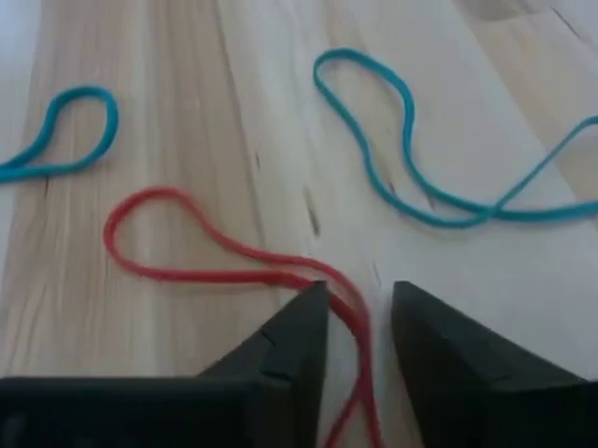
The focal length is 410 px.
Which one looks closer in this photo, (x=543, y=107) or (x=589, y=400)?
(x=589, y=400)

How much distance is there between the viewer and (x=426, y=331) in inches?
3.11

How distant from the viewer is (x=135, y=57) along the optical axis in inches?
6.04

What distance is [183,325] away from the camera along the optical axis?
0.353 ft

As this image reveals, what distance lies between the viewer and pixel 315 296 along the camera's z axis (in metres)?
0.094

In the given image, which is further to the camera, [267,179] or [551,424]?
[267,179]

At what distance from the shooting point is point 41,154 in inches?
5.36

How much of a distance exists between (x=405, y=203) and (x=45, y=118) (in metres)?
0.122

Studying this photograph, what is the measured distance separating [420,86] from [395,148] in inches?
1.09

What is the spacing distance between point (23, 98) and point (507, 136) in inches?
6.46

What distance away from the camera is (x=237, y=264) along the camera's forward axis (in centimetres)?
11.4

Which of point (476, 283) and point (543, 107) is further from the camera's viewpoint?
point (543, 107)

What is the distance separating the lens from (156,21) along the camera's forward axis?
0.530 feet

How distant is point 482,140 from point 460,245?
3.7cm

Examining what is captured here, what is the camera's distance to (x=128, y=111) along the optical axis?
0.466ft

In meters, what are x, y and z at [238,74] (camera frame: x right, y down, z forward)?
(-0.021, -0.053, 0.146)

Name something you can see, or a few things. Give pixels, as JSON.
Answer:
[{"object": "red band", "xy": [351, 326]}]

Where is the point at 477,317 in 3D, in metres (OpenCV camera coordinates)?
(0.045, 0.023, 0.098)
